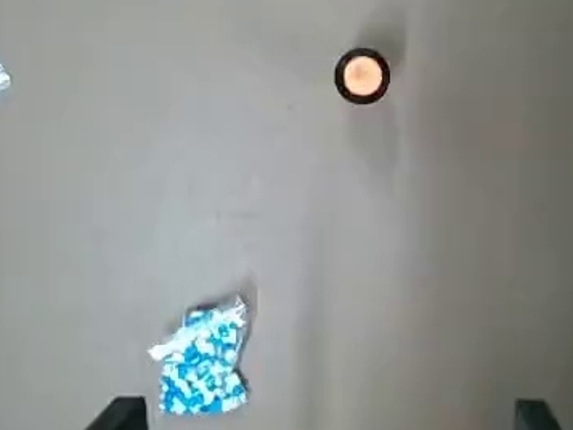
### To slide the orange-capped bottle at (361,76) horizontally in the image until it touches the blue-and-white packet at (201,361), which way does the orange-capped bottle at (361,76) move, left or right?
left

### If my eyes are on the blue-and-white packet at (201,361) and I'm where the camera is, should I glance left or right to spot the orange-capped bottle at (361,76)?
right

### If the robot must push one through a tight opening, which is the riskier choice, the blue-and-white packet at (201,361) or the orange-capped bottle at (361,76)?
the blue-and-white packet

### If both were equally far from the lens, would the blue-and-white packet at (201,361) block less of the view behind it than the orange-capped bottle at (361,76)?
no

